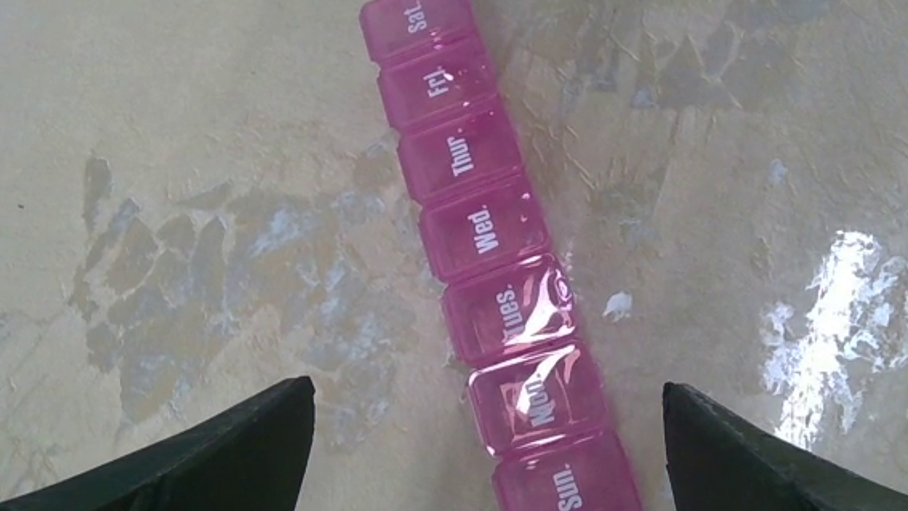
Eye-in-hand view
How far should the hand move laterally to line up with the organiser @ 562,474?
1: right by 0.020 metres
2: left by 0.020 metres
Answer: 1
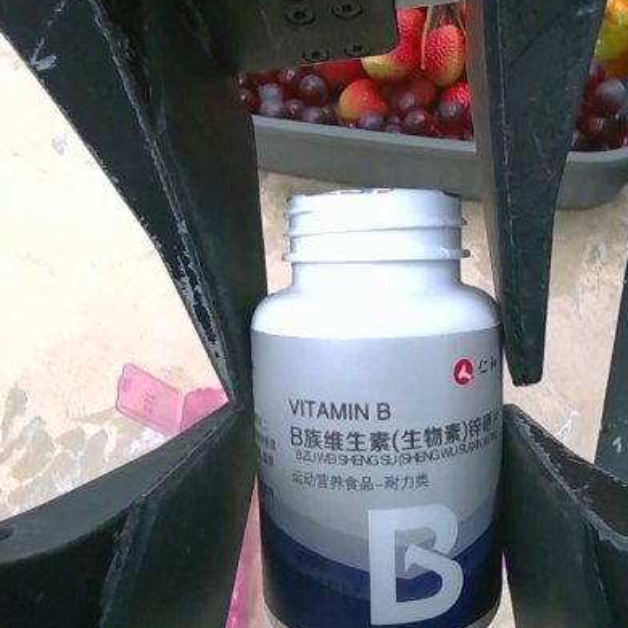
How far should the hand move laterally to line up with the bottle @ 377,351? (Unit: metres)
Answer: right by 0.003 metres
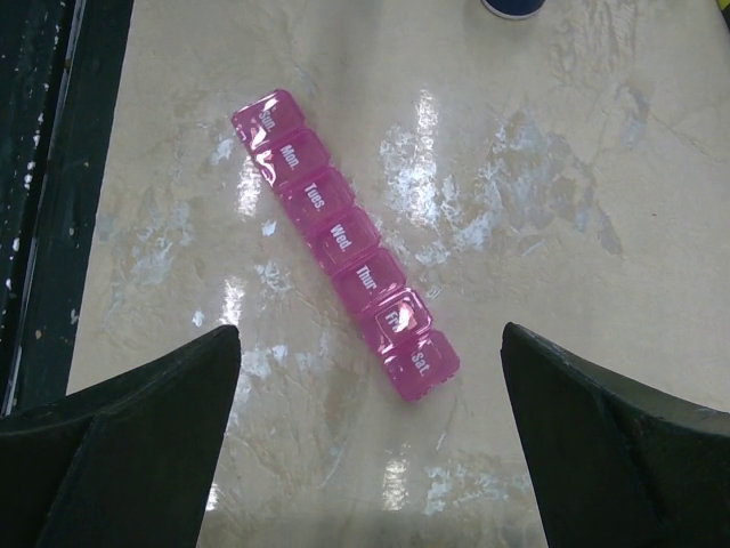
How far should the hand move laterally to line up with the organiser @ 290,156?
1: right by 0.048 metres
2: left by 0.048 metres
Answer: 2
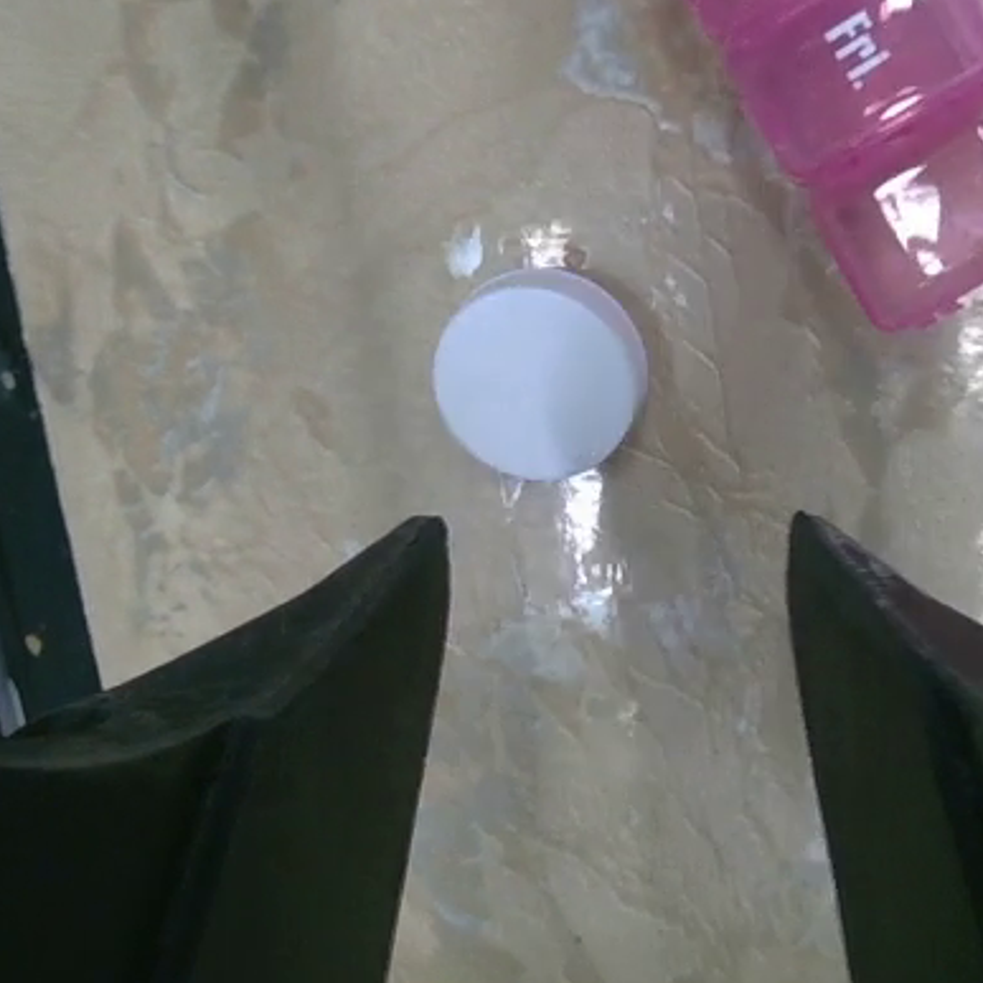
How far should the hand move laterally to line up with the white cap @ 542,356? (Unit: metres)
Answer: left by 0.013 metres
